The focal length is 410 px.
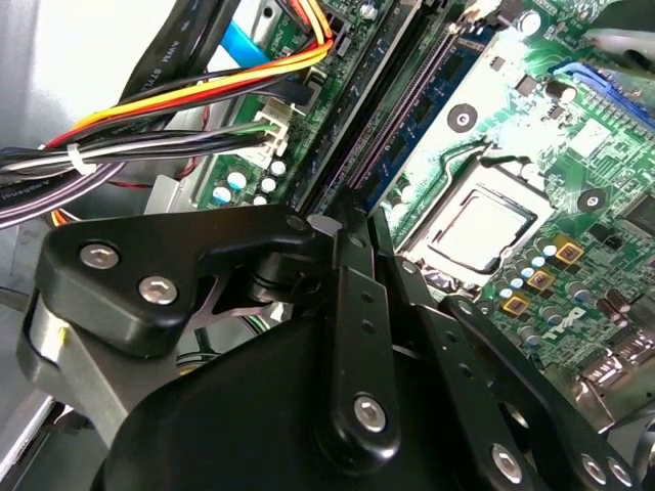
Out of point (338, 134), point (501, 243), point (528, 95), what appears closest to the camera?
point (338, 134)

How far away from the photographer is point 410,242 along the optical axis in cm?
18.9

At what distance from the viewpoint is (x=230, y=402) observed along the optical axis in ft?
0.213

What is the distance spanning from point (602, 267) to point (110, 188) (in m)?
0.246

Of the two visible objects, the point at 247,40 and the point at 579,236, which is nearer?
the point at 247,40

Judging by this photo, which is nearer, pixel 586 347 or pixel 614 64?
pixel 614 64

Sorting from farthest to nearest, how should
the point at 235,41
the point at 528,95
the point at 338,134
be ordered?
1. the point at 528,95
2. the point at 338,134
3. the point at 235,41

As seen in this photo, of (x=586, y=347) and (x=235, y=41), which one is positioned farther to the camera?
(x=586, y=347)

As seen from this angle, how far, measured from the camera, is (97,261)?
7.3 centimetres

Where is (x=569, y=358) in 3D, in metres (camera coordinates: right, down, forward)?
(0.144, 0.069, 0.237)

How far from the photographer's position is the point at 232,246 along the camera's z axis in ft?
0.316

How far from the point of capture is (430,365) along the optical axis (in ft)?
0.293

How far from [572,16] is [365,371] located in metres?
0.149

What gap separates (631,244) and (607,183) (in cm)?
4.0

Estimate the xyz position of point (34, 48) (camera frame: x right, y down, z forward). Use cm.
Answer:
(-12.2, -8.1, 16.7)

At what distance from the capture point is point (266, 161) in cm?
14.9

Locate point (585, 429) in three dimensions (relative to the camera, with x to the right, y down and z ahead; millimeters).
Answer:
(59, 42, 91)

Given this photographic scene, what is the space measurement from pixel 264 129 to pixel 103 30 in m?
0.088

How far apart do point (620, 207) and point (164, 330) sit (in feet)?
0.661

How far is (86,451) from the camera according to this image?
0.210 m

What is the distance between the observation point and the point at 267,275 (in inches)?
4.40

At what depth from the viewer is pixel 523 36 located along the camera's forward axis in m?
0.146

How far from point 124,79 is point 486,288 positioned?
195 mm
